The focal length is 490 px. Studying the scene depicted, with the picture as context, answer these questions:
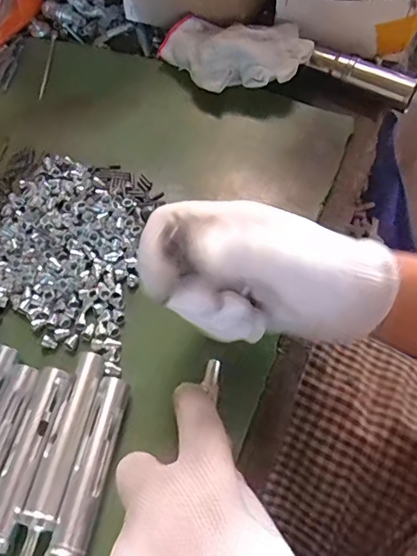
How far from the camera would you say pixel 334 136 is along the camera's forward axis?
1.264ft

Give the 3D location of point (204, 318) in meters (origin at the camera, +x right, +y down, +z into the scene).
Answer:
(-0.002, 0.018, 0.258)

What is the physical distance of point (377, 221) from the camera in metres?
0.603

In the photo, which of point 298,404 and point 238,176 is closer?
point 238,176

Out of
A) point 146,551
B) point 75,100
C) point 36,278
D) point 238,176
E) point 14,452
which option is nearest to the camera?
point 146,551

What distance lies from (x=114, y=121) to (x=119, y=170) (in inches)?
2.05

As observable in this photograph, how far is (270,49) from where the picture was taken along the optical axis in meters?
0.383

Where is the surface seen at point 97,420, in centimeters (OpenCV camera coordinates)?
(-6.1, 7.4, 28.6)

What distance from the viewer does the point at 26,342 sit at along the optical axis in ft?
1.053

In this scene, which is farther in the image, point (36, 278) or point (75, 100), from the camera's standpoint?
point (75, 100)

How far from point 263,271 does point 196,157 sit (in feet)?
0.619

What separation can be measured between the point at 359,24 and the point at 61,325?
1.157ft

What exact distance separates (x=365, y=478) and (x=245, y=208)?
25.8 centimetres

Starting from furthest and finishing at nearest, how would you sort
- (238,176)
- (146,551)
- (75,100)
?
1. (75,100)
2. (238,176)
3. (146,551)

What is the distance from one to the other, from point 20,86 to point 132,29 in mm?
129

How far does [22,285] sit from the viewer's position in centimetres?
33.5

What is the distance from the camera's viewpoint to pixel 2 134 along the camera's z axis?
402 mm

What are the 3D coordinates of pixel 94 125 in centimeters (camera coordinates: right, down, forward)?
(-9.8, -13.2, 40.2)

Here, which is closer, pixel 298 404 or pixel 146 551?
pixel 146 551

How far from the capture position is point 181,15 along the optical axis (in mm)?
429

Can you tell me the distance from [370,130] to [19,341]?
1.026 feet

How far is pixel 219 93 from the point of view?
0.396 m

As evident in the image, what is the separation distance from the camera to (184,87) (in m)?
0.408
